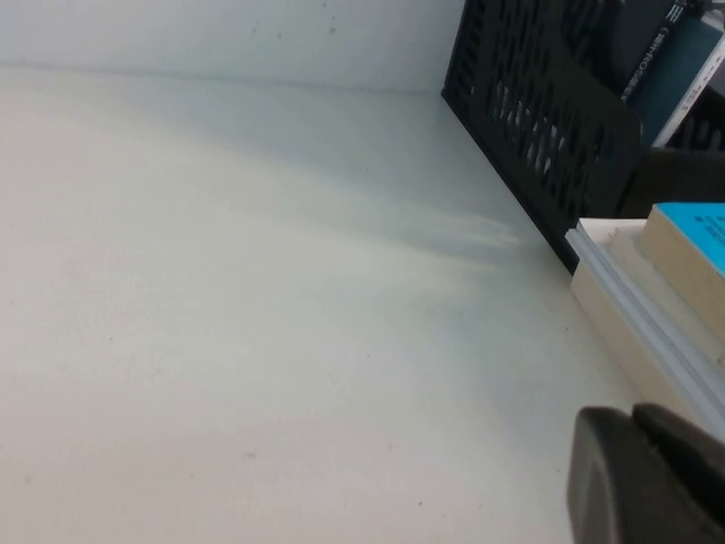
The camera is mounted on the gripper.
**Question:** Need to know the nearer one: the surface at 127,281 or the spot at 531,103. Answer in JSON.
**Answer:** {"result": "surface at 127,281"}

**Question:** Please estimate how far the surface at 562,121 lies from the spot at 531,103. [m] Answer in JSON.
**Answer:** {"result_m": 0.041}

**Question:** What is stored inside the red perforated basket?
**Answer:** The perforated basket is black rather than red, and it appears to hold books.

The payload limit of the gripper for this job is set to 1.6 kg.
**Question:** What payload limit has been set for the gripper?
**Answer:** 1.6 kg

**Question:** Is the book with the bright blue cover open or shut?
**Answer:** The book with the bright blue cover is shut.

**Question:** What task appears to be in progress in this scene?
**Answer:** The task appears to involve handling or sorting books, although no object is visibly being grasped.

